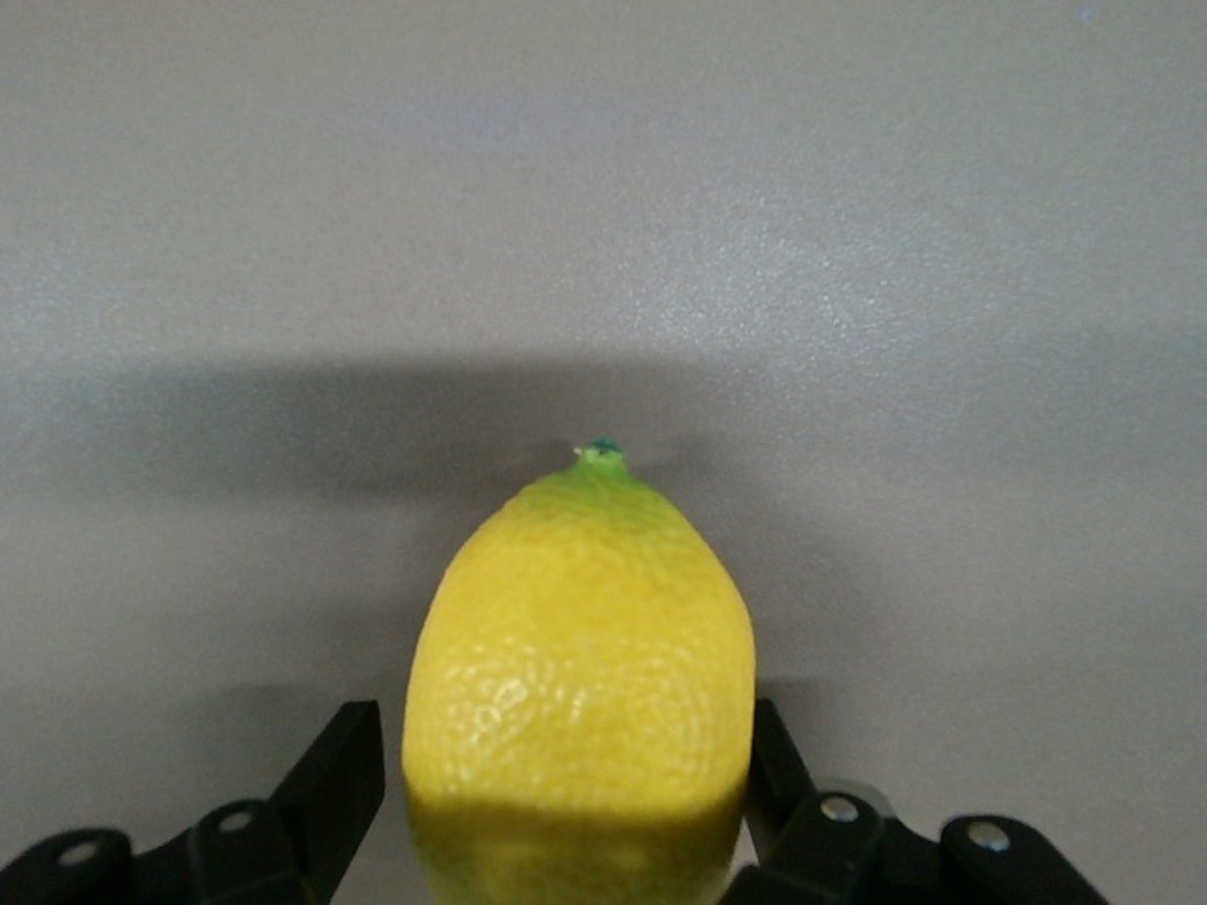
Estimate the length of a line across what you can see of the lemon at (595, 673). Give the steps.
True size ≈ 5.5 cm
Opposite edges: (412, 673), (753, 673)
Size in the image = 753 − 412 = 341 px
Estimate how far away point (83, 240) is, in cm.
15.0
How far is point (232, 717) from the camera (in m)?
0.16
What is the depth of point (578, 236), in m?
0.15
